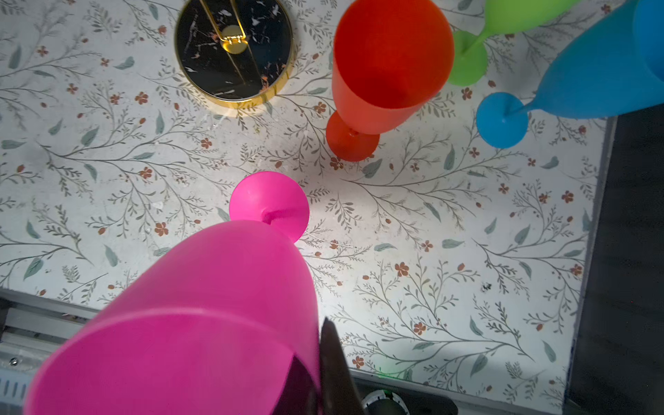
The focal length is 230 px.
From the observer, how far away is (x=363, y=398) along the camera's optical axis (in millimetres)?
305

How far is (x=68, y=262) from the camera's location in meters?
0.31

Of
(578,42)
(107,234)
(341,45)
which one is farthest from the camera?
(107,234)

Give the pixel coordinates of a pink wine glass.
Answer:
(223, 288)

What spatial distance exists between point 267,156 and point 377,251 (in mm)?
195

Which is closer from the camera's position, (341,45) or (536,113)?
(341,45)

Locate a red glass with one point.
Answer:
(388, 71)

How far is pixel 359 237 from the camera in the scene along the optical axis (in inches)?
12.64

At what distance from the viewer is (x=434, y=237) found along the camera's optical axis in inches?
12.73

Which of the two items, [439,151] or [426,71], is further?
[439,151]

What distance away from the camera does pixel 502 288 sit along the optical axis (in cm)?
32.3

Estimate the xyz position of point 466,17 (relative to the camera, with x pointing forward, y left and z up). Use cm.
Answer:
(33.5, -20.9, 25.1)

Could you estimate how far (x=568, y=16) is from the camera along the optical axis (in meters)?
0.34

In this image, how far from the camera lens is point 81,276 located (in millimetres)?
310

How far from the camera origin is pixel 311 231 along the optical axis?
0.32m

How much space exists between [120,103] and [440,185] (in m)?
0.45

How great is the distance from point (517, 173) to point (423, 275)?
19.1 centimetres

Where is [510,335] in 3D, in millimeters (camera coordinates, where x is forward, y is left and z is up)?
(321, -262, -170)

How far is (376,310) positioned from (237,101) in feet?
1.05
